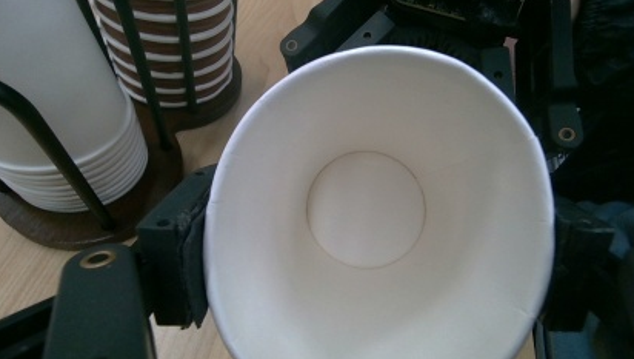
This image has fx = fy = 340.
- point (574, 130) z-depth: 11.4 cm
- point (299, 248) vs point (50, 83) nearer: Point (299, 248)
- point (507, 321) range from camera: 6.9 cm
